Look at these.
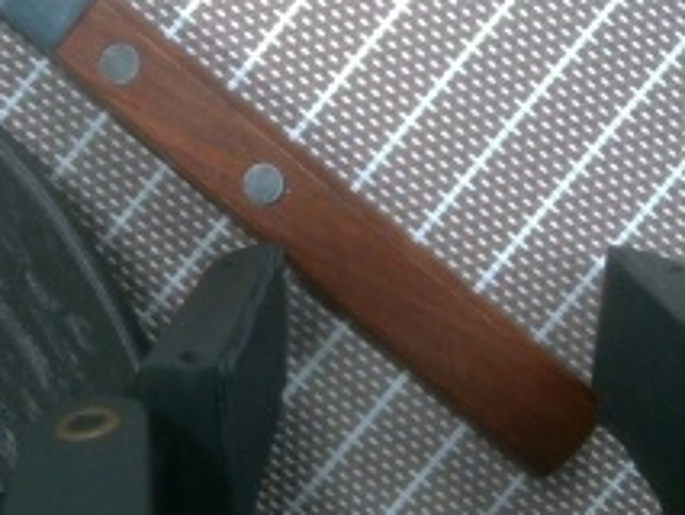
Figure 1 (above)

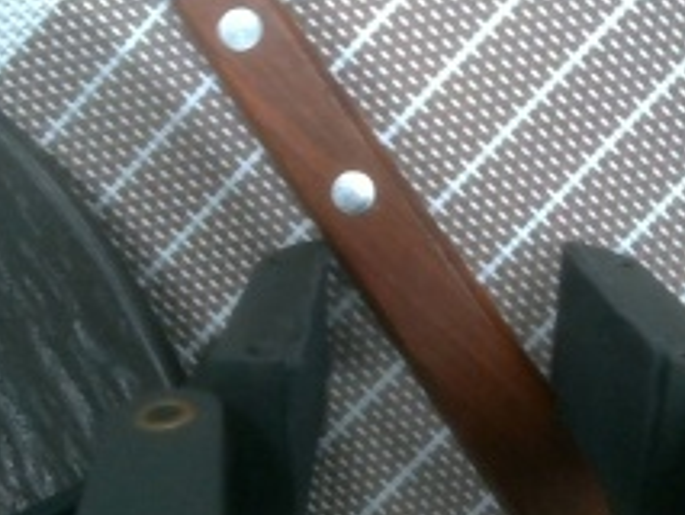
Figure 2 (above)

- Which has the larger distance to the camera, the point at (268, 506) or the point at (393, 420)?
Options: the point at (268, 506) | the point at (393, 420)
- the point at (393, 420)
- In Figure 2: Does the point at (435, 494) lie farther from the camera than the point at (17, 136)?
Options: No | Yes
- Yes
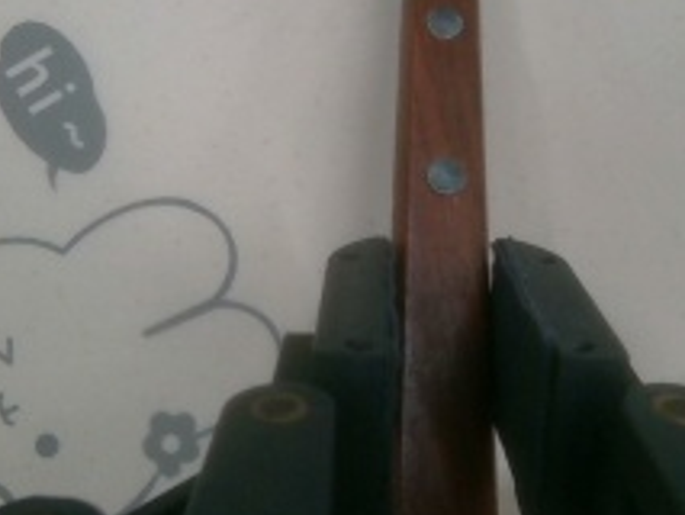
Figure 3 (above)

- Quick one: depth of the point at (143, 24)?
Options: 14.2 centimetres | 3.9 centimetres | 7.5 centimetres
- 14.2 centimetres
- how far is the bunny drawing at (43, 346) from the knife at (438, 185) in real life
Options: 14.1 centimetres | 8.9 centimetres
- 8.9 centimetres
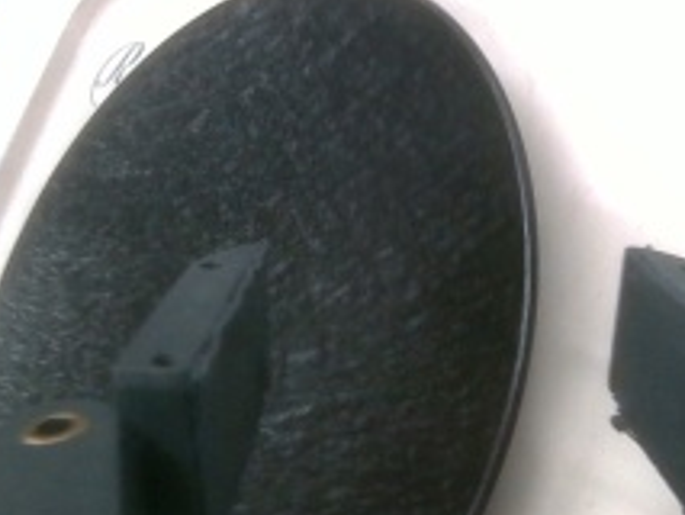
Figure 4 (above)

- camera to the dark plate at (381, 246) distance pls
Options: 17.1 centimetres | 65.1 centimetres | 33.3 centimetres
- 17.1 centimetres
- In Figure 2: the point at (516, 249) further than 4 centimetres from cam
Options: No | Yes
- Yes
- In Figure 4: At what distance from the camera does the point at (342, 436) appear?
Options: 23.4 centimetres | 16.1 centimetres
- 16.1 centimetres
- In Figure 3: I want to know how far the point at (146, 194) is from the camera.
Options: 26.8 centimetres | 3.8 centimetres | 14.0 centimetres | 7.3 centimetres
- 14.0 centimetres
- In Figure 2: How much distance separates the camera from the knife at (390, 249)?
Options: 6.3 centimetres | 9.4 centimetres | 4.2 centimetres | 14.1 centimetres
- 9.4 centimetres
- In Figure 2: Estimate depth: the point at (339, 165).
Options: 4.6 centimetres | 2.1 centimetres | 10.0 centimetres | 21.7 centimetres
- 10.0 centimetres
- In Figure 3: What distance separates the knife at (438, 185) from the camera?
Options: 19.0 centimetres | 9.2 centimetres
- 9.2 centimetres
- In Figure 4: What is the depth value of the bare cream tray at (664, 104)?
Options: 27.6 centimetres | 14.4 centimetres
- 14.4 centimetres
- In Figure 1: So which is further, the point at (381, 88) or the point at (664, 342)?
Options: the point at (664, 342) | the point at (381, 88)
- the point at (381, 88)
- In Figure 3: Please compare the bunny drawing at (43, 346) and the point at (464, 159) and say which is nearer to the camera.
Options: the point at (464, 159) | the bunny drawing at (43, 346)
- the point at (464, 159)
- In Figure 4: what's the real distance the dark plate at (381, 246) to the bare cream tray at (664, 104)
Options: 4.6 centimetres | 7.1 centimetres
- 7.1 centimetres
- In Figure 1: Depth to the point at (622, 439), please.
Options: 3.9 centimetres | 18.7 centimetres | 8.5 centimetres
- 8.5 centimetres
